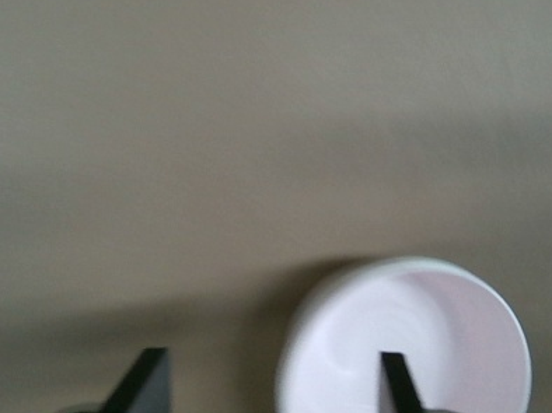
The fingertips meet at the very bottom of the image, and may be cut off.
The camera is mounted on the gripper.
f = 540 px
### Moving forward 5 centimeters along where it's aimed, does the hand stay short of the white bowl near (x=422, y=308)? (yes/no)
yes

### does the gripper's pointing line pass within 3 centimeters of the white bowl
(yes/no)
no

